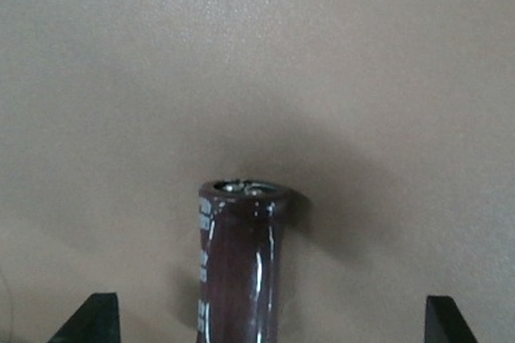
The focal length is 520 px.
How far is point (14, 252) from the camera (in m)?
0.190
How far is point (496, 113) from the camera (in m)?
0.181
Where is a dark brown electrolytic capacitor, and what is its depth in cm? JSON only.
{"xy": [242, 212], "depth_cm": 16.0}
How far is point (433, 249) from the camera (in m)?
0.186
